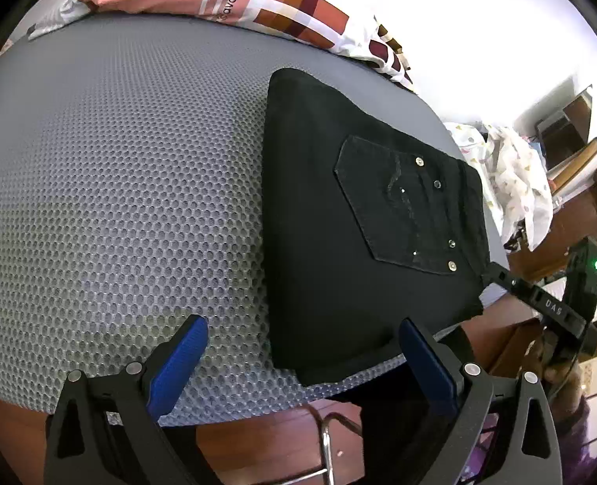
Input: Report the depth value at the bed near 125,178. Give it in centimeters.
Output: Somewhere near 13.0 centimeters.
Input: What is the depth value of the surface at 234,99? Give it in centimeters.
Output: The camera is 20.2 centimeters from the surface at 234,99.
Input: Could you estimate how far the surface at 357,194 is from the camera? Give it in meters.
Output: 0.159 meters, roughly.
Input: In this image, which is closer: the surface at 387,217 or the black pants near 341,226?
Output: The black pants near 341,226 is nearer the lens.
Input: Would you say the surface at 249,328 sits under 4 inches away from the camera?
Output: No
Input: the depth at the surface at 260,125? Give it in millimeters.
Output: It's roughly 203 millimeters from the lens.
